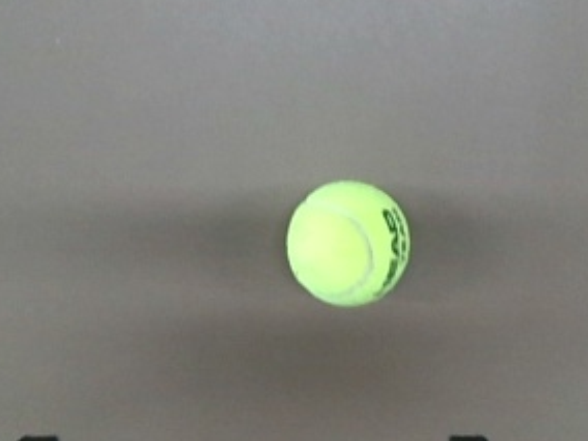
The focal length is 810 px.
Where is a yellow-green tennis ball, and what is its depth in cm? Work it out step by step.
Pixel: (346, 232)
Edge pixels: (347, 181), (347, 305)
Size in the image = 305 - 181 = 124 px
Actual size ~ 6.5 cm
Depth = focal length * actual size / size in the image = 810 * 6.5 / 124 = 42.5 cm
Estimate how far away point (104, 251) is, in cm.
46.4
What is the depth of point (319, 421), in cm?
47.3
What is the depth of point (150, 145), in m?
0.457
